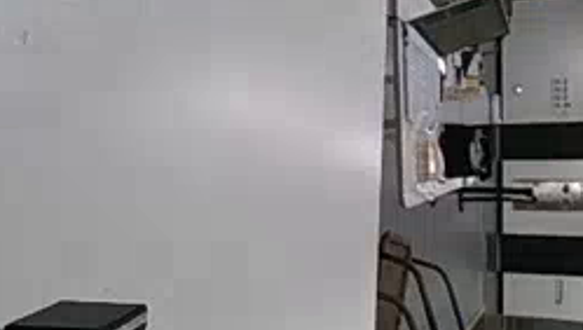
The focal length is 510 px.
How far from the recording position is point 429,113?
1400 mm

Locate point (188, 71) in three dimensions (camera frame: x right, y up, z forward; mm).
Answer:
(-65, 61, 342)

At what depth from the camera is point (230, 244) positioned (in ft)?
1.294

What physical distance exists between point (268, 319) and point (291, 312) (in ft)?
0.137

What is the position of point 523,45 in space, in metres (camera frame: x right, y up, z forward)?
(4.712, 2.440, 9.672)

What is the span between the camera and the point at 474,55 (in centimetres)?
190.9

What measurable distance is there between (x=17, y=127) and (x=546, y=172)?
10.579 meters

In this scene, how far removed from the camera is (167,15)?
0.325 meters

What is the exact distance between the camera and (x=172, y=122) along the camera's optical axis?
331 mm

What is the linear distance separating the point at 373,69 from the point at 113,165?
1.512 feet

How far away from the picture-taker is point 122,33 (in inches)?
11.69

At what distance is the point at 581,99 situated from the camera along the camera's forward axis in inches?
357.25

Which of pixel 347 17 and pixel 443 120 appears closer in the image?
pixel 347 17

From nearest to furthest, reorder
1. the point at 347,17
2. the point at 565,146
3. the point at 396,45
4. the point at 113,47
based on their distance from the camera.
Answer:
the point at 113,47
the point at 347,17
the point at 396,45
the point at 565,146

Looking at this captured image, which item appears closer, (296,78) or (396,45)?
(296,78)

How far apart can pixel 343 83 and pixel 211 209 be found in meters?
0.271

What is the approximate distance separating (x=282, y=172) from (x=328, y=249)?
0.134m

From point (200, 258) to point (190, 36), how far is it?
149mm

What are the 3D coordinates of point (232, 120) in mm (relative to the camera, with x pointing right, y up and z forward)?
(-41, 33, 387)

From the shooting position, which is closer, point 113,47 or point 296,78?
point 113,47

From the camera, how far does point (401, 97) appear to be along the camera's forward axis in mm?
1186

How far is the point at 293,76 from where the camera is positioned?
1.549 ft

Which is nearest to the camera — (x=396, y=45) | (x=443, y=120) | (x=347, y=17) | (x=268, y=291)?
(x=268, y=291)
